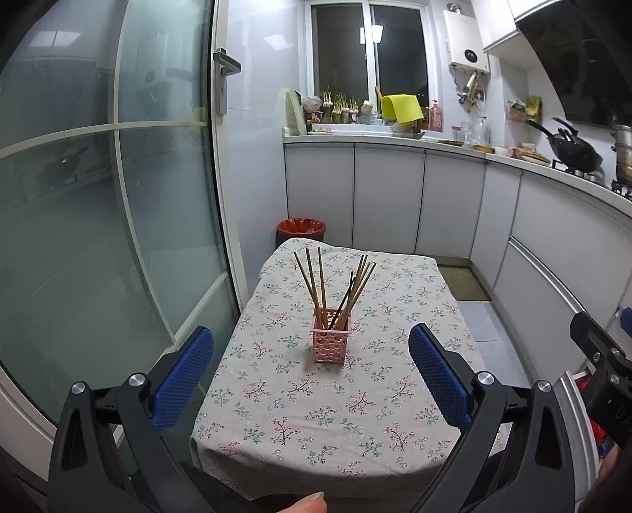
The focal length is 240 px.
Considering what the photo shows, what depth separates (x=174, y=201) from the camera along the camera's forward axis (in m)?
0.383

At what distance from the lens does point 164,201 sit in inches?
13.89

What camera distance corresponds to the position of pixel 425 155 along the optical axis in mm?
1159

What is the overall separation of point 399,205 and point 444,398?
1382 mm

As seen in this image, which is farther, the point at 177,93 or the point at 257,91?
the point at 257,91

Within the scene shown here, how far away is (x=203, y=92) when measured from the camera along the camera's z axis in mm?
390

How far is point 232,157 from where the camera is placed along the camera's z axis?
0.771 m

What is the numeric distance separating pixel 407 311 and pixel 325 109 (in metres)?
1.666

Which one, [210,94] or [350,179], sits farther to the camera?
[350,179]

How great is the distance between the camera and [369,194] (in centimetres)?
133.1

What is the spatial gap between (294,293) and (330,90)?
174.1 cm

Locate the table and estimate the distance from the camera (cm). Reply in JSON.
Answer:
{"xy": [336, 414], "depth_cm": 37.9}

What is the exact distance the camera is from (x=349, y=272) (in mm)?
830

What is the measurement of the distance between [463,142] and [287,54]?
127.9 centimetres

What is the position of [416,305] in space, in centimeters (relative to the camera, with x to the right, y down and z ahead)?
(30.7, 12.9, 65.6)

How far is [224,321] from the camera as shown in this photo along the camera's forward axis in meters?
0.599

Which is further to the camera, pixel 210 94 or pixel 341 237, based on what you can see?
pixel 341 237

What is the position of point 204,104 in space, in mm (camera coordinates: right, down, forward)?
(-230, -336, 407)
